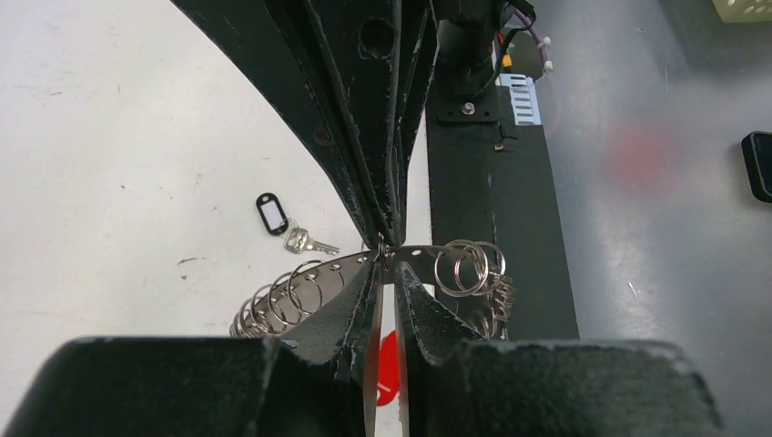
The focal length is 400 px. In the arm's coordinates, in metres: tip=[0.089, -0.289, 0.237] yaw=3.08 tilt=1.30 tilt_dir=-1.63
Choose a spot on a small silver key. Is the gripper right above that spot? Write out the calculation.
Small silver key: at (299, 241)
Going straight down, the gripper lands at: (399, 344)
Error right in the picture ≈ -0.092 m
Error up in the picture ≈ 0.091 m
Picture right, in the arm's axes = (cos(yaw), sin(yaw)) = (cos(3.08), sin(3.08)) = (-0.998, 0.062)
Picture up, in the arm's axes = (-sin(yaw), cos(yaw)) = (-0.062, -0.998)
Move = error right * picture right + error up * picture up = -0.092 * (-0.998, 0.062) + 0.091 * (-0.062, -0.998) = (0.086, -0.097) m
New position = tip + move = (0.089, -0.289) + (0.086, -0.097) = (0.175, -0.386) m
Distance to move = sqrt(0.086^2 + (-0.097)^2) = 0.130 m
Lined up (within 0.02 m)? 0.130 >= 0.02, so no
